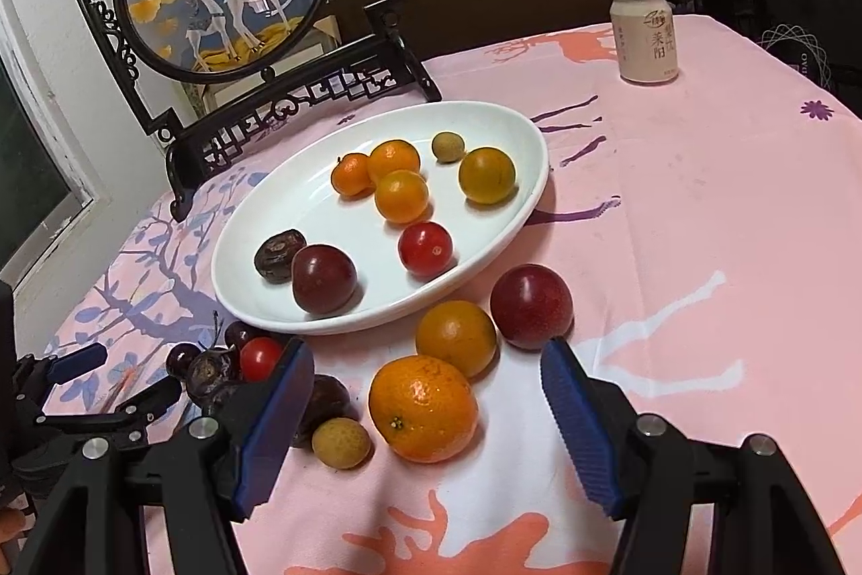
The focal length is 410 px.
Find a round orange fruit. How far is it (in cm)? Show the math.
Pixel: (393, 156)
Endpoints: (368, 166), (417, 152)
Size in the image = sqrt((417 - 368)^2 + (166 - 152)^2) = 51 px
True size: about 3.9 cm
Distance from the camera = focal length * true size / size in the image = 410 * 3.9 / 51 = 31.4 cm
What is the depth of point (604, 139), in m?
0.290
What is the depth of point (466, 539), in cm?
12.4
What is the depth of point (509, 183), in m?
0.252
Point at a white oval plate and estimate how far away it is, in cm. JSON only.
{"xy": [295, 195], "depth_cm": 35.8}
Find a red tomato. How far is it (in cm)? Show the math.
Pixel: (426, 250)
Endpoints: (398, 249), (452, 249)
Size in the image = 452 - 398 = 54 px
True size: about 2.9 cm
Distance from the camera = focal length * true size / size in the image = 410 * 2.9 / 54 = 22.0 cm
